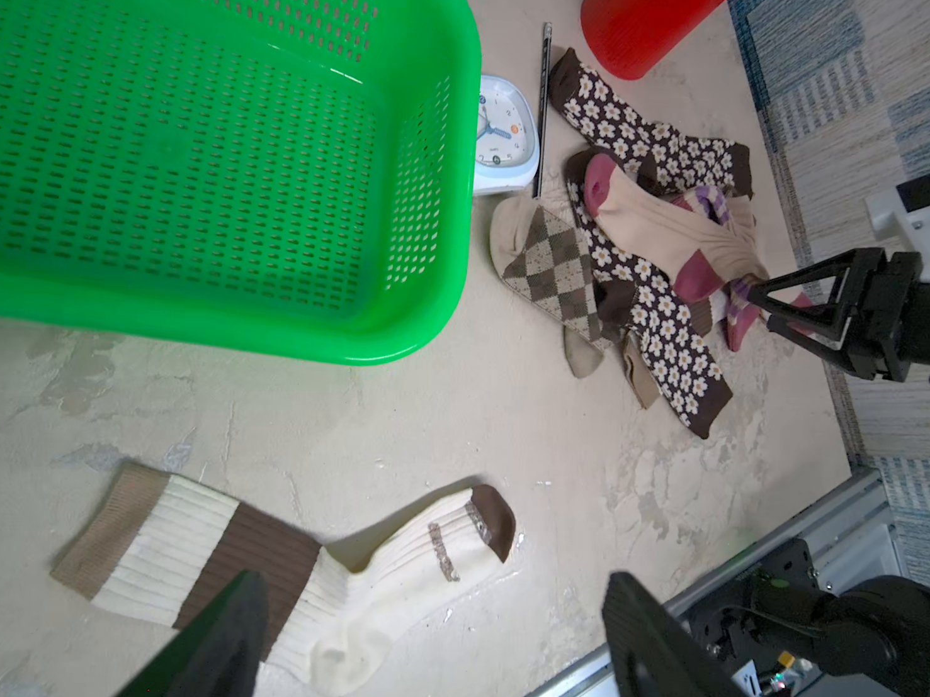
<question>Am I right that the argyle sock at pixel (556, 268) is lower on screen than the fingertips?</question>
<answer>No.</answer>
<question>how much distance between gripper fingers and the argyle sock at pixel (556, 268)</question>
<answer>32.6 cm in a straight line.</answer>
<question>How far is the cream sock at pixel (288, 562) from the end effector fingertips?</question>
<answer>I estimate 22.8 cm.</answer>
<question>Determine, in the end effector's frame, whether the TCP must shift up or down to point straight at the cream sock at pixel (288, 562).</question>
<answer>Move the gripper down.</answer>
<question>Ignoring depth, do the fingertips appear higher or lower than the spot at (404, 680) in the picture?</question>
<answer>In the picture, the fingertips appear higher than the spot at (404, 680).</answer>
